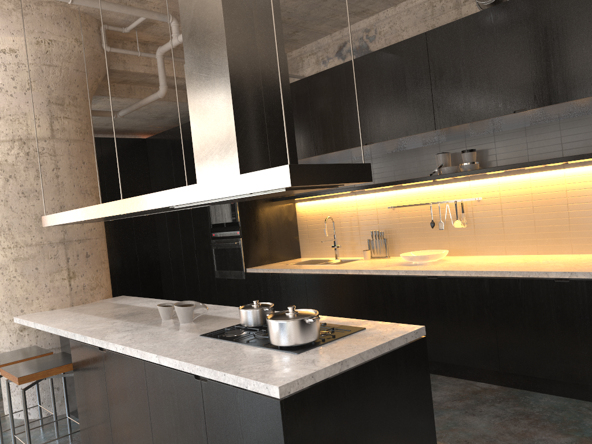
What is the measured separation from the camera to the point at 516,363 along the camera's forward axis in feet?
13.4

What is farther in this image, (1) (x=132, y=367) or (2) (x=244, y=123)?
(1) (x=132, y=367)

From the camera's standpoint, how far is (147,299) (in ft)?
15.4

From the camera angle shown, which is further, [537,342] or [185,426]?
[537,342]

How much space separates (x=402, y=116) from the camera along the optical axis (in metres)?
4.64

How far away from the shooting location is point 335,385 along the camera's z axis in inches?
84.0

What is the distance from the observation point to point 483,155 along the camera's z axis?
17.0 ft

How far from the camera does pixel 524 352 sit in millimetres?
4026

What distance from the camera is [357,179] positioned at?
93.8 inches

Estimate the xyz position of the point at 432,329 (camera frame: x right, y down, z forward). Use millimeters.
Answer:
(1230, 970, 4612)

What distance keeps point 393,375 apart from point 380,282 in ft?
8.59

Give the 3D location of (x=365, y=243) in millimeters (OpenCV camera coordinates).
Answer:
(866, 270, 6377)

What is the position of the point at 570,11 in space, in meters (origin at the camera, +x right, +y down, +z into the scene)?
(1.91, -1.47, 3.58)

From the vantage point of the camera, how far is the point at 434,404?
3969 millimetres

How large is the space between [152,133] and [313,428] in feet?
24.0

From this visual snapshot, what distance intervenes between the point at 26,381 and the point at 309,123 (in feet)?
11.6

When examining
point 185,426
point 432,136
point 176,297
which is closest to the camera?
point 185,426

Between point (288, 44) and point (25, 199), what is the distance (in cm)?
382

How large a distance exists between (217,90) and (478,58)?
2507 millimetres

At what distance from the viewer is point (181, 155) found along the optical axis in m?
7.38

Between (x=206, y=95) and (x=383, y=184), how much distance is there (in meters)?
3.35

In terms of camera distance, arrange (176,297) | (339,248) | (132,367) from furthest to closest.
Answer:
(176,297) → (339,248) → (132,367)

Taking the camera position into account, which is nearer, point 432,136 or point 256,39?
point 256,39
